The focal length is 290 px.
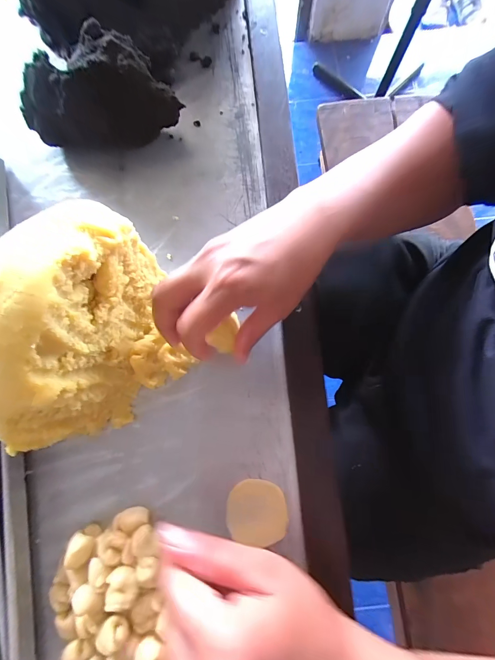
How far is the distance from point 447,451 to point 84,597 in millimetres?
389

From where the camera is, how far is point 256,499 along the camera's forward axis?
25.6 centimetres

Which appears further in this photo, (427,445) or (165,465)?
(427,445)

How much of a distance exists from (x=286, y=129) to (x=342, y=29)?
4.241 feet

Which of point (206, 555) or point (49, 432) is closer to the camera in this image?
point (206, 555)

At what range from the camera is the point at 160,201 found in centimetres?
31.9

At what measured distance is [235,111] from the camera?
1.097ft

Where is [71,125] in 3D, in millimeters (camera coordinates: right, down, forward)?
(-175, -204, 290)

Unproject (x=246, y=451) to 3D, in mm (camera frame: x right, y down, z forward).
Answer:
(-1, 112, 269)

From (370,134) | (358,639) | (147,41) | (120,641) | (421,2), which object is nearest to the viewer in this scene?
(358,639)

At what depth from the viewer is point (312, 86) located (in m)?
1.181

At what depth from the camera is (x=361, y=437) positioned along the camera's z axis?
38.7cm

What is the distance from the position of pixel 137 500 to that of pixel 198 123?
0.397 m

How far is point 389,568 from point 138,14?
705 millimetres

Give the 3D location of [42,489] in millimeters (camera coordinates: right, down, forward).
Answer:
(-190, 148, 269)

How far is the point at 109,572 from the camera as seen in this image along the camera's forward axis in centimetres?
22.5

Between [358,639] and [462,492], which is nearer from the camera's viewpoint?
[358,639]

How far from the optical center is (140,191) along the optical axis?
32.0cm

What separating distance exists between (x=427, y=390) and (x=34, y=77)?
532mm

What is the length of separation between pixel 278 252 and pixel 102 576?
0.919 ft

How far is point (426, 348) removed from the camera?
1.194 feet

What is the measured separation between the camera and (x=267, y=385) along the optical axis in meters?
0.279

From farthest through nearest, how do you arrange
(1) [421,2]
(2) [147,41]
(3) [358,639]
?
(1) [421,2] > (2) [147,41] > (3) [358,639]
